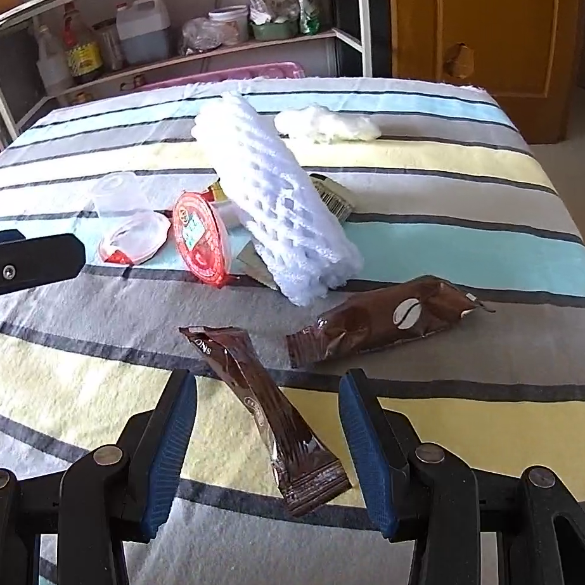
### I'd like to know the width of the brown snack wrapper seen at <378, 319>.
2.3 cm.

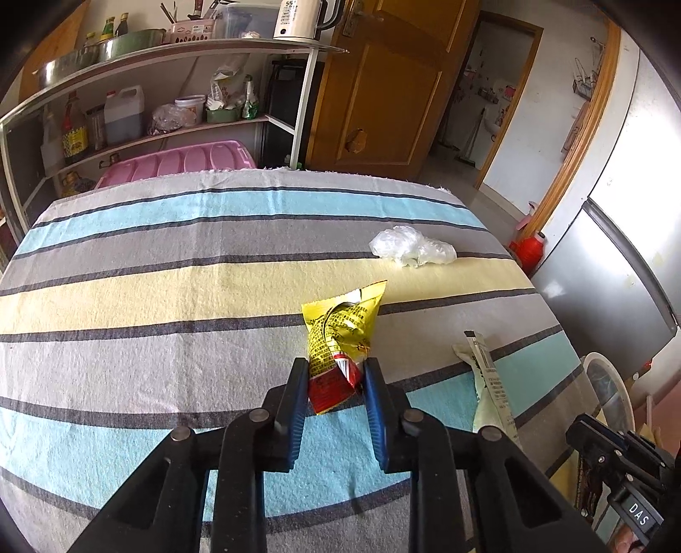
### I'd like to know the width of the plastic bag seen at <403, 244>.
2.7 cm.

